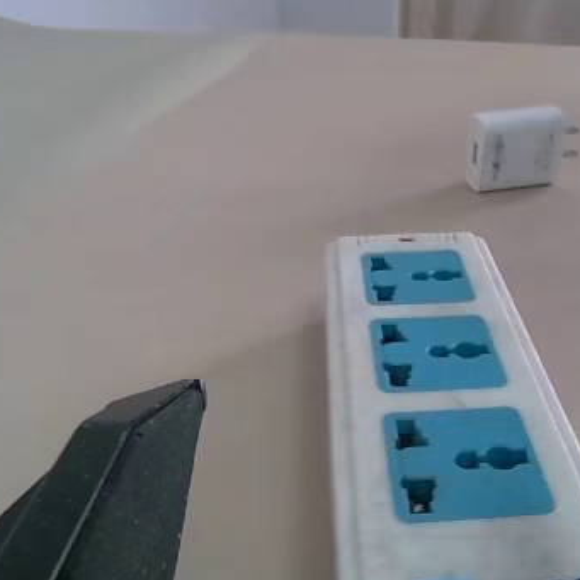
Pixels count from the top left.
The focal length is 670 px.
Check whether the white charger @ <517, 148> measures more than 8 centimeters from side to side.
no
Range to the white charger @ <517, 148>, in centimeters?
33.4 centimeters
